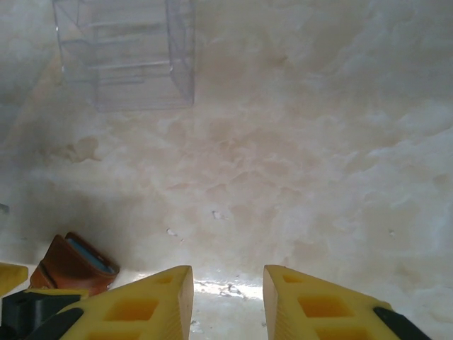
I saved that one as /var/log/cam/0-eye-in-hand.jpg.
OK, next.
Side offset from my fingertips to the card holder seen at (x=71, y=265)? 15.5 centimeters to the left
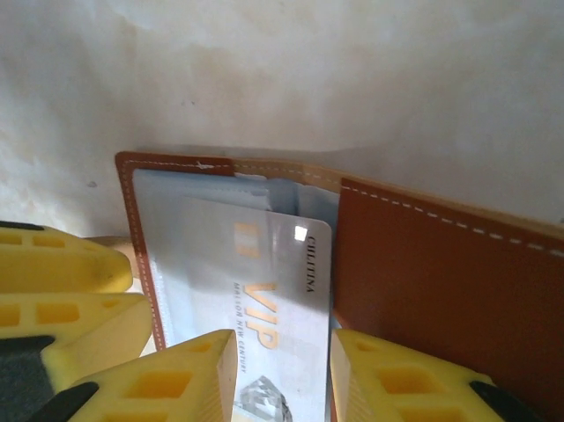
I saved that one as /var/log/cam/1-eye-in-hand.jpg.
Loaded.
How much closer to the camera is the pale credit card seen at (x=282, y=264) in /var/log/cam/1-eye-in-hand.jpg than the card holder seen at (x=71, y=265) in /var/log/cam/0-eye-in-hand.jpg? 17.1 centimeters
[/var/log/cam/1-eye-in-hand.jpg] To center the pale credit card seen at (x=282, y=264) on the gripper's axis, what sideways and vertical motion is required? 0.0 centimeters to the left; 1.3 centimeters up
